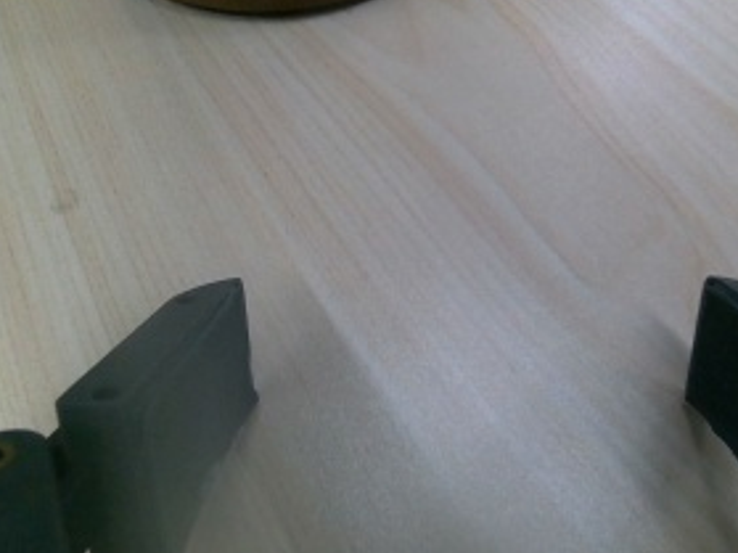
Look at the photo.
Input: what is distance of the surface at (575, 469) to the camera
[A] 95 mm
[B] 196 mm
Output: A
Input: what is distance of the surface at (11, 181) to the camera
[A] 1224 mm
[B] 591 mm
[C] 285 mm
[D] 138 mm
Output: D
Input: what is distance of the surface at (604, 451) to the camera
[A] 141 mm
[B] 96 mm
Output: B
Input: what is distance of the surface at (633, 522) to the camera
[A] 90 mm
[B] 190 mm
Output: A
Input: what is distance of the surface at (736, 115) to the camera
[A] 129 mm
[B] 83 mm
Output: A
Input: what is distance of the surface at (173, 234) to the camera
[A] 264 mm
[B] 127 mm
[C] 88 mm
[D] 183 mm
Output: B
